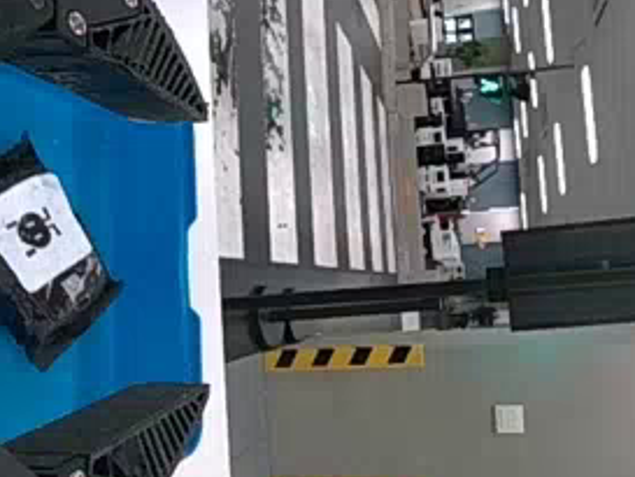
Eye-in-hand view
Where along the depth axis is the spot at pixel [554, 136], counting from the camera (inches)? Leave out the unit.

275.5

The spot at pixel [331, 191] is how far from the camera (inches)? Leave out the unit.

157.3

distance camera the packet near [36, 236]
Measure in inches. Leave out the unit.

14.3

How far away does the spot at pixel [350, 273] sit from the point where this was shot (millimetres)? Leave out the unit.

4371

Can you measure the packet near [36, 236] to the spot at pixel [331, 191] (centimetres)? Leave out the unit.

366.4

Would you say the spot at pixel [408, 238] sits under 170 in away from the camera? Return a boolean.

False

